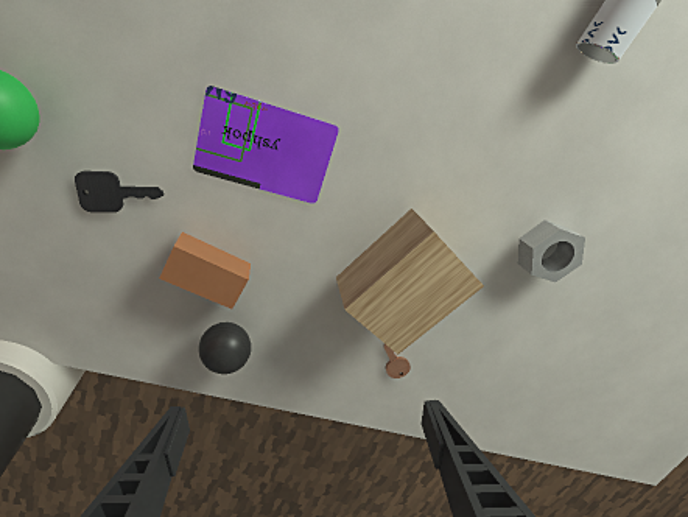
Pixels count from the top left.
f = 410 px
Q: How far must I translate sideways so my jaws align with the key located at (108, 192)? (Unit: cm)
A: 13.1 cm to the left
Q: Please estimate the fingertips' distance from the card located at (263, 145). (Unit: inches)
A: 7.9 in
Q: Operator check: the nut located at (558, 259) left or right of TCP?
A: right
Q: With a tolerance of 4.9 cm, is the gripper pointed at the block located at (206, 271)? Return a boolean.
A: false
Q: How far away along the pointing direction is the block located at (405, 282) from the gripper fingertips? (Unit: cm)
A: 15.2 cm
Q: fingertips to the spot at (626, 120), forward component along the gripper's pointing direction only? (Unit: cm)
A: 21.0 cm
